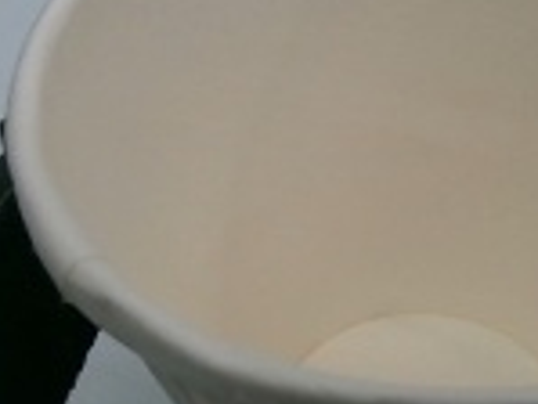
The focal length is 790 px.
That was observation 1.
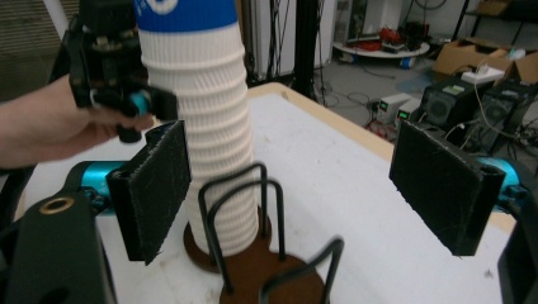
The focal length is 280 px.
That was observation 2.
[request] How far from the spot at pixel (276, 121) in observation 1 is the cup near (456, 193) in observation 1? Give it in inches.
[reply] Approx. 1.2 in.
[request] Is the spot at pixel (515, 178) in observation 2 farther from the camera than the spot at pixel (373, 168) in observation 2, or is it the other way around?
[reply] The spot at pixel (373, 168) in observation 2.
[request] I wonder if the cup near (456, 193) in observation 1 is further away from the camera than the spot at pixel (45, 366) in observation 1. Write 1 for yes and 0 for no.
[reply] 1
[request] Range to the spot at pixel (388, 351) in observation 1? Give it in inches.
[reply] Approx. 5.1 in.
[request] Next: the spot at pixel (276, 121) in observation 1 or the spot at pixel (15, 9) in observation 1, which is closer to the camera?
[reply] The spot at pixel (276, 121) in observation 1.
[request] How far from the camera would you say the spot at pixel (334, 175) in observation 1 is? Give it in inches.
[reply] Approx. 4.3 in.
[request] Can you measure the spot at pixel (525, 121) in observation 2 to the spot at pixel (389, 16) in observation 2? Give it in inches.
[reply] Approx. 63.1 in.
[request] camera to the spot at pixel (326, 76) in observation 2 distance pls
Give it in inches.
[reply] Approx. 98.6 in.
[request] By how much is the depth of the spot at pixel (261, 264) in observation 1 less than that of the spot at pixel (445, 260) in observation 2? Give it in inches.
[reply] 7.8 in.
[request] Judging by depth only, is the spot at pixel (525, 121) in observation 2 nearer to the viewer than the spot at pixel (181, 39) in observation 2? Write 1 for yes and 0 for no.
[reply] 0
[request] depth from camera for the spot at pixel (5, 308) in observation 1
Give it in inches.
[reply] Approx. 3.1 in.
